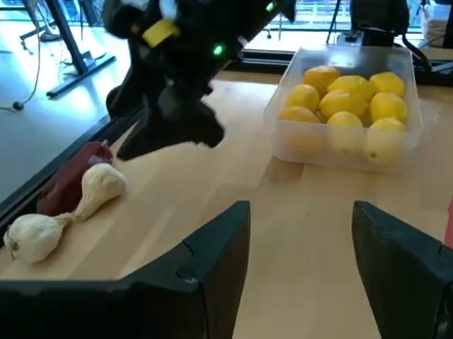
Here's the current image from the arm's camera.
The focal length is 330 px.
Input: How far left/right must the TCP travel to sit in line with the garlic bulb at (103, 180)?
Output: Left 20.5 centimeters.
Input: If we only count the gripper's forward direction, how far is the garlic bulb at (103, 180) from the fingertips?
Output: ~24.7 centimeters.
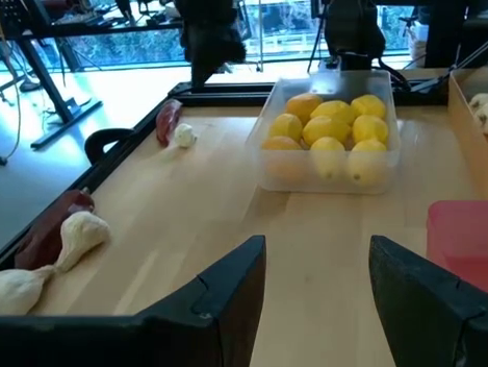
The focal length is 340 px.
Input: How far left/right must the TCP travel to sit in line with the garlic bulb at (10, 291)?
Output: Left 27.1 centimeters.
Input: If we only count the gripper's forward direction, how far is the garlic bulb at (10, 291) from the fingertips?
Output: ~16.2 centimeters.
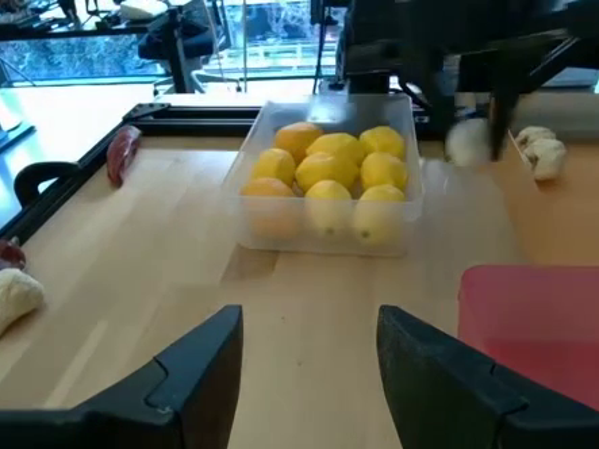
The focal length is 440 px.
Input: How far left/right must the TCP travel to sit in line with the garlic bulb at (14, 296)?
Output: Left 23.4 centimeters.
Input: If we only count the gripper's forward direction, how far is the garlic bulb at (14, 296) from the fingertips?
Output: ~23.9 centimeters.
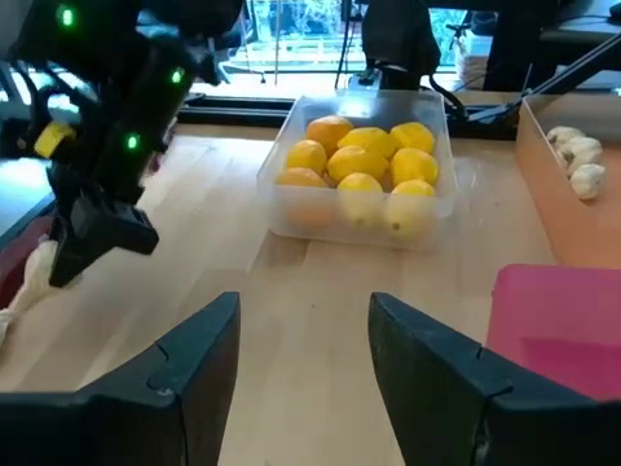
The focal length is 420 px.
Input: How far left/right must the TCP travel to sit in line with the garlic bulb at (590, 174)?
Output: Right 30.6 centimeters.
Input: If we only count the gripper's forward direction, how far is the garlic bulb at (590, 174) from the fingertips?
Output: ~31.2 centimeters.
